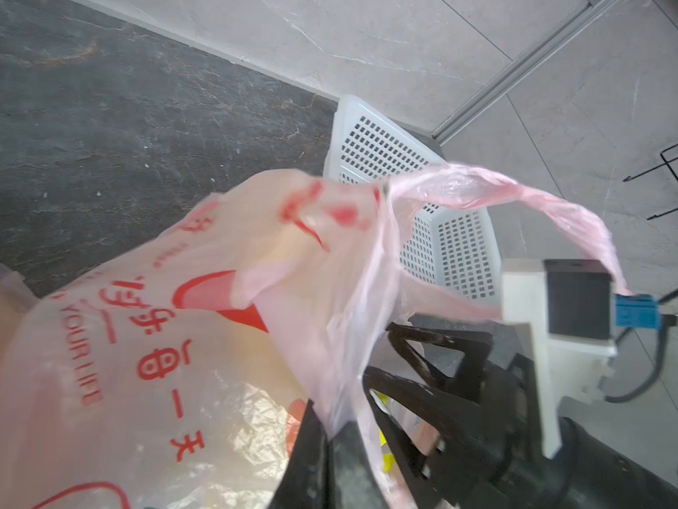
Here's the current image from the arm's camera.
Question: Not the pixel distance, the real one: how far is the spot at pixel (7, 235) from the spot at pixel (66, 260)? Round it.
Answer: It's about 0.04 m.

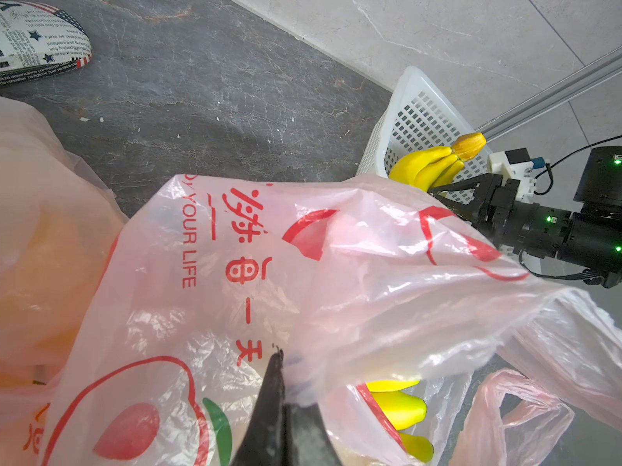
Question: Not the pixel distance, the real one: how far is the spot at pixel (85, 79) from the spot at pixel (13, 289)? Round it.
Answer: It's about 0.25 m.

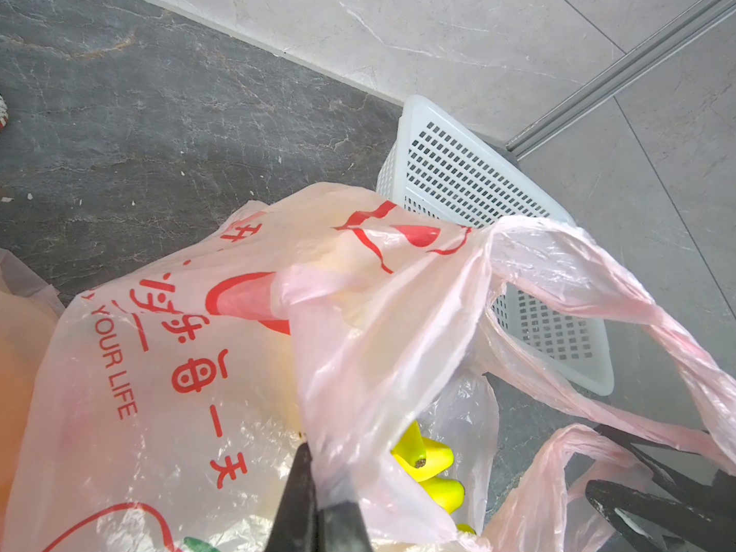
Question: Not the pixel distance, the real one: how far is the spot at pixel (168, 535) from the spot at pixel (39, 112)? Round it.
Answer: It's about 0.34 m.

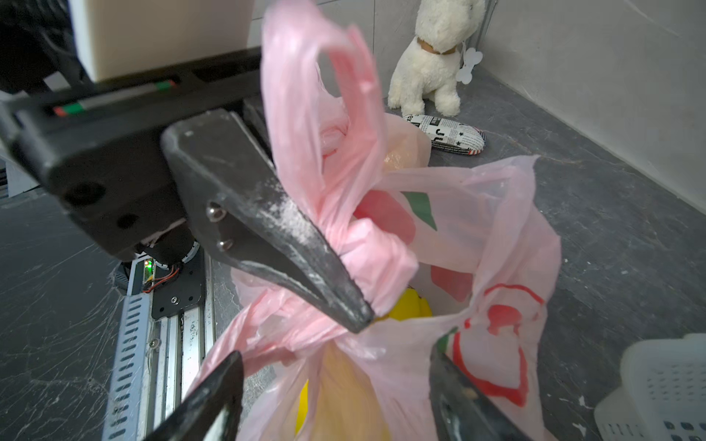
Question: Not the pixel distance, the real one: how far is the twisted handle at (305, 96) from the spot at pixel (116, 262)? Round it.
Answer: It's about 0.51 m.

